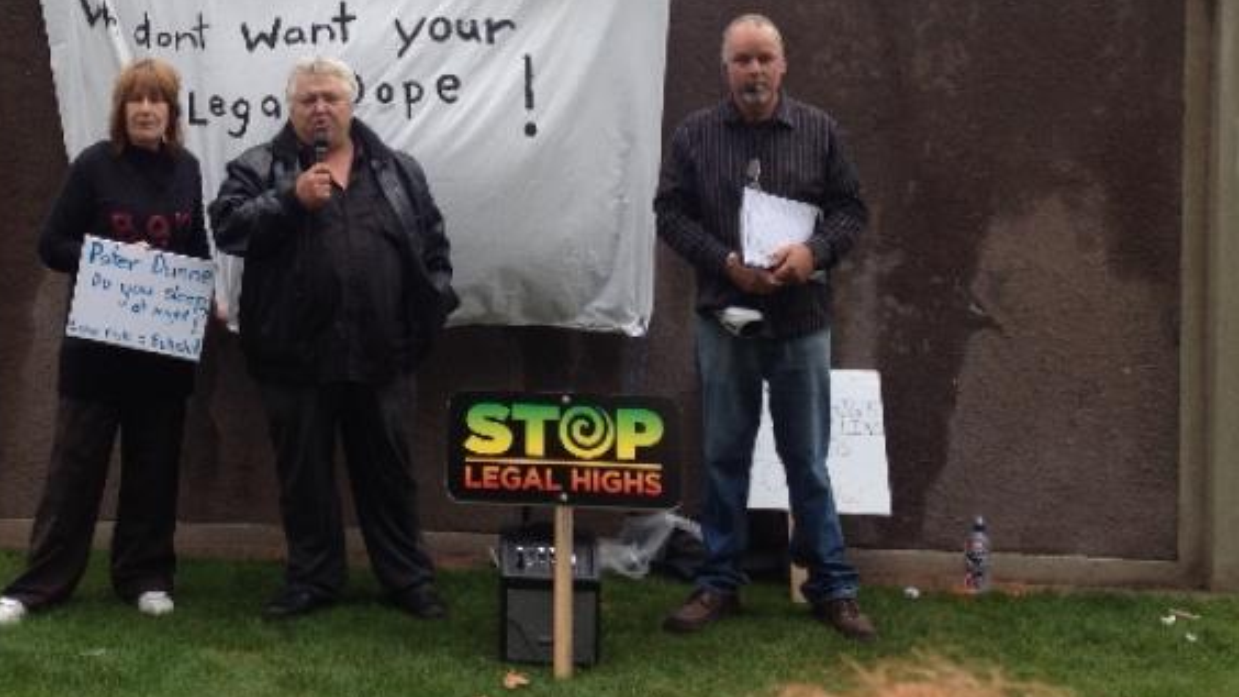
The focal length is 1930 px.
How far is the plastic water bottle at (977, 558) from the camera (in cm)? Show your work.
Edges: (979, 515), (977, 592)
True span ≈ 26.7 cm
Apparent span = √((979 - 977)² + (592 - 515)²) = 77 px
Distance from the camera = focal length · true span / apparent span = 1930 · 26.7 / 77 = 669.2 cm
